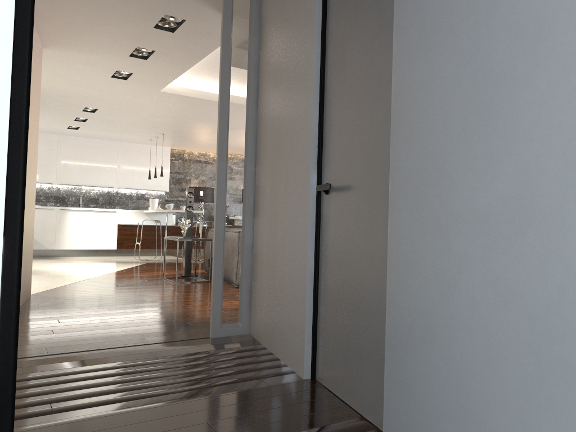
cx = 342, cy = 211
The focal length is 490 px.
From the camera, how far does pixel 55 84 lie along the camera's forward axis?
21.0ft

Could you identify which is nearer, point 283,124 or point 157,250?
point 283,124

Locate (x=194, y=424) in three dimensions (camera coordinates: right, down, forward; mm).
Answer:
(-568, 822, 1902)

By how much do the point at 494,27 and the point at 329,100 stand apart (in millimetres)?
1472

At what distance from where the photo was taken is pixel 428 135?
50.3 inches

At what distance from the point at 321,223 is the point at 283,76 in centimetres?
104

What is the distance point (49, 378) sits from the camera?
2405 mm

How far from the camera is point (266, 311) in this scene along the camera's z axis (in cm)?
314

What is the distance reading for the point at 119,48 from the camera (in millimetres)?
4961

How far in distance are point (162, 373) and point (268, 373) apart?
54cm

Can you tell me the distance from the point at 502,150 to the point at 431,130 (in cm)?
27

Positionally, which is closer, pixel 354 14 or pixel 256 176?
pixel 354 14

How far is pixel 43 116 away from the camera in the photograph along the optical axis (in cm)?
845

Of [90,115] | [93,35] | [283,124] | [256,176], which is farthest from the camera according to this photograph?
[90,115]

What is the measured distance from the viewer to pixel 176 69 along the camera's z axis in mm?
5601

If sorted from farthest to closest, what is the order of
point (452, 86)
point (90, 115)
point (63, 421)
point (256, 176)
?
1. point (90, 115)
2. point (256, 176)
3. point (63, 421)
4. point (452, 86)

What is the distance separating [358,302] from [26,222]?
377cm

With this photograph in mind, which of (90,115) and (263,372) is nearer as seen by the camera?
(263,372)

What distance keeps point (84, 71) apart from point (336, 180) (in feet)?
15.6

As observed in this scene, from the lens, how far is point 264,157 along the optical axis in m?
3.33

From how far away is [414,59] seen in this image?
1.35m

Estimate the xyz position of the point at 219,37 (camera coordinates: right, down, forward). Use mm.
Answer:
(-1138, -1612, 4594)

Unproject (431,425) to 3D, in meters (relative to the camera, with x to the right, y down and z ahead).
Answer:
(0.22, 0.53, 1.22)
